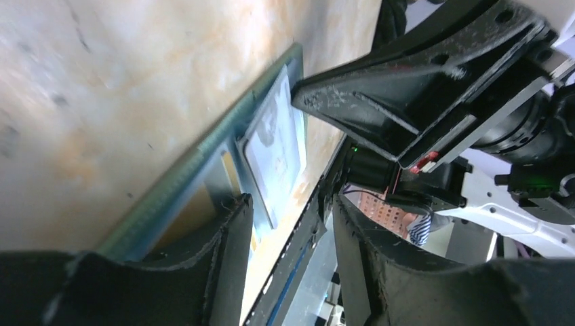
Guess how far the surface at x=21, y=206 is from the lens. It's 6.4 centimetres away.
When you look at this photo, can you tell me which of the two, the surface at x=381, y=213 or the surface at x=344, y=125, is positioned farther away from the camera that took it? The surface at x=381, y=213 is deeper.
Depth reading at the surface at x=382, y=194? The camera is 40.3 centimetres from the surface at x=382, y=194.
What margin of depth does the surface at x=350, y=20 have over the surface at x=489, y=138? Depth difference is 8.0 centimetres.
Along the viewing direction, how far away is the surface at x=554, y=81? Estimated at 14.2 centimetres.
